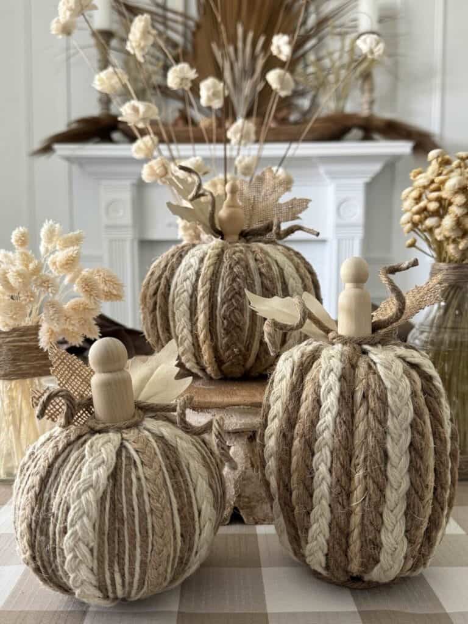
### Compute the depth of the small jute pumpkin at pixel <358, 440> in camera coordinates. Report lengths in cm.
74.1 centimeters

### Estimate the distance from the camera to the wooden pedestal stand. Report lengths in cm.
91.3 centimeters

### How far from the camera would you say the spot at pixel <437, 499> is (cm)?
76.1 centimeters

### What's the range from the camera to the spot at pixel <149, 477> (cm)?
72.4 centimeters

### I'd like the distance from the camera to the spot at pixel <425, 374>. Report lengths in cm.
77.0 centimeters

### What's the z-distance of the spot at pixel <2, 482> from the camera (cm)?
101.0 centimeters

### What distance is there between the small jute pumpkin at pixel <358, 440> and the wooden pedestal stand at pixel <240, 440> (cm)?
19.4 centimeters

